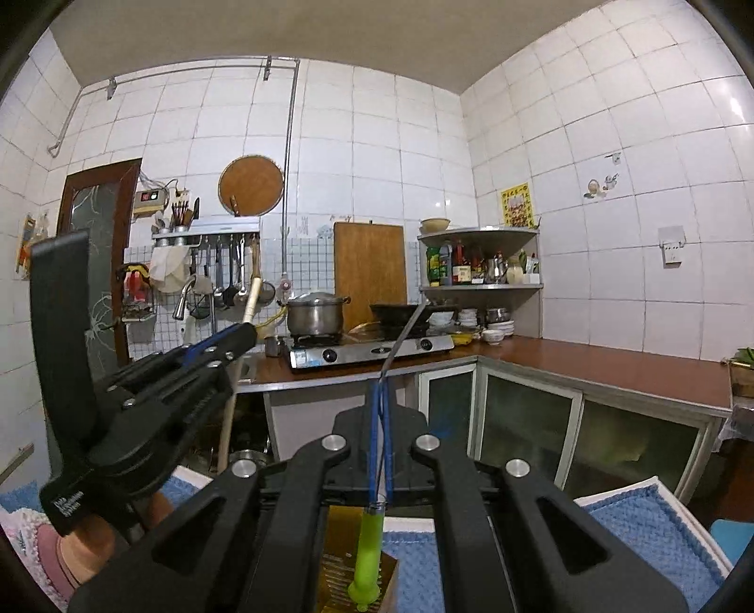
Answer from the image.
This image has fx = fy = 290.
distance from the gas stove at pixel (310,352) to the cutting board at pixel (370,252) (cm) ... 78.9
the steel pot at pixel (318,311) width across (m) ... 0.229
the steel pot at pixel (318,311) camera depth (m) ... 1.148
